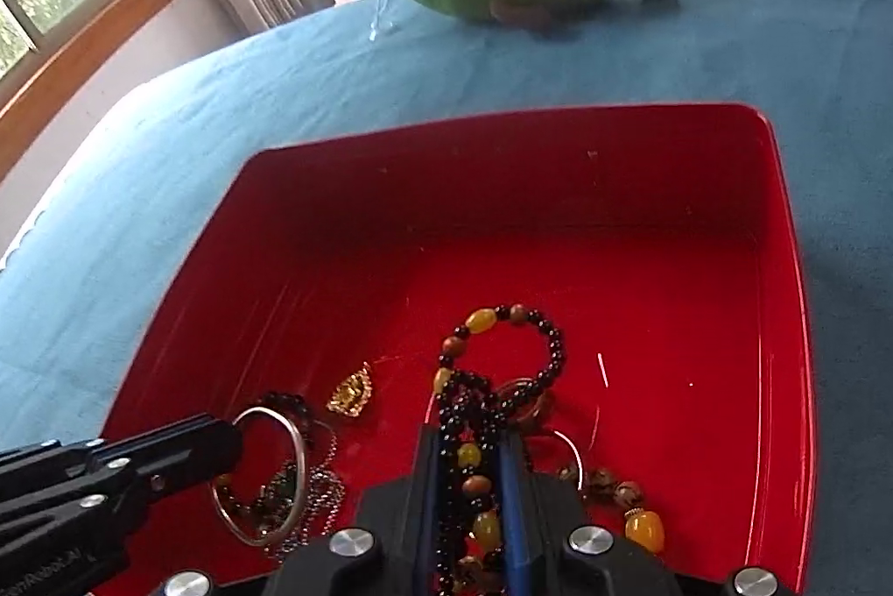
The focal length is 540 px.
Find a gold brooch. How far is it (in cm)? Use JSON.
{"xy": [353, 393], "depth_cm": 23.4}
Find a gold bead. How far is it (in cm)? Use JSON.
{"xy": [644, 524], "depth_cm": 15.9}
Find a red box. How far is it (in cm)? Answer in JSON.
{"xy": [644, 228], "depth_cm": 23.5}
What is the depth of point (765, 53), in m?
0.28
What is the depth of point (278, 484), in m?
0.22
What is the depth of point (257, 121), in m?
0.44
